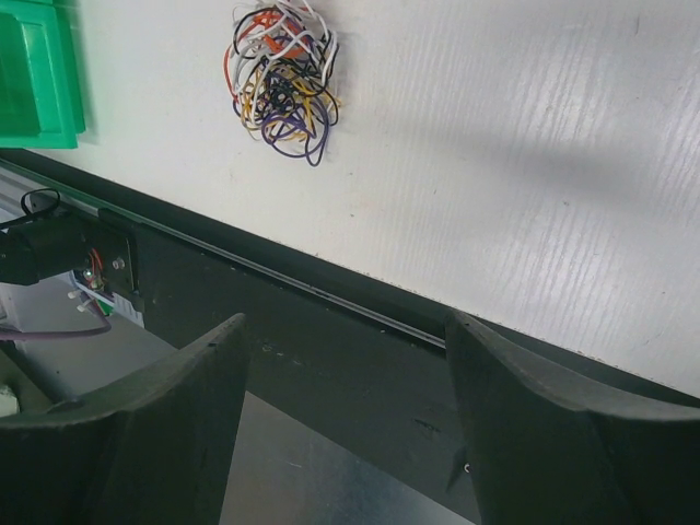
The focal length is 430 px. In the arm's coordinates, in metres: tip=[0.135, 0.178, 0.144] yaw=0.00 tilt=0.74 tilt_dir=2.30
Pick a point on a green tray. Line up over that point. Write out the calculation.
Green tray: pixel (39, 92)
Going straight down, the gripper lands at: (467, 230)
Offset right in the picture: about -0.383 m
Offset up in the picture: about 0.086 m
Picture right, in the arm's axes = (cos(yaw), sin(yaw)) = (cos(0.00), sin(0.00)) = (1.000, 0.000)
Picture up, in the arm's axes = (-sin(yaw), cos(yaw)) = (0.000, 1.000)
Move = offset right * picture right + offset up * picture up = -0.383 * (1.000, 0.000) + 0.086 * (0.000, 1.000) = (-0.383, 0.086) m
Goal = tip + move = (0.135, 0.178) + (-0.383, 0.086) = (-0.248, 0.264) m
Length of the move = sqrt((-0.383)^2 + 0.086^2) = 0.393 m
Lined up already (within 0.02 m)? 0.393 >= 0.02, so no
